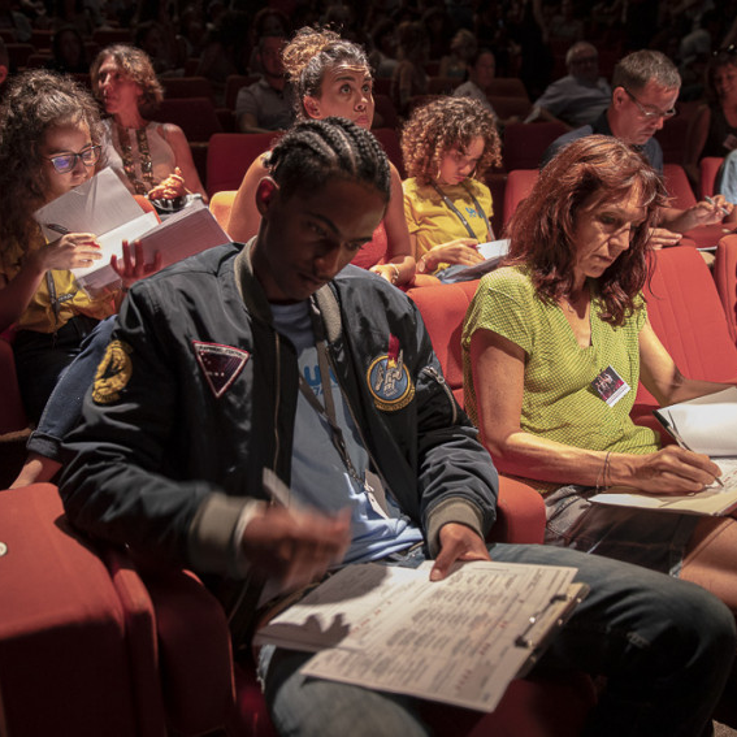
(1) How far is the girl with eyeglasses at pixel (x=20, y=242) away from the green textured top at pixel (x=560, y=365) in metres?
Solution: 0.98 metres
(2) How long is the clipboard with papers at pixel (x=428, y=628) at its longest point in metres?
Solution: 0.33 metres
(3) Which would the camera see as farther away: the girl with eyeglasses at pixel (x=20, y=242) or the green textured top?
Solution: the girl with eyeglasses
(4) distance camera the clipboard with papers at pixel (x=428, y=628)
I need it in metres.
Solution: 1.07 metres
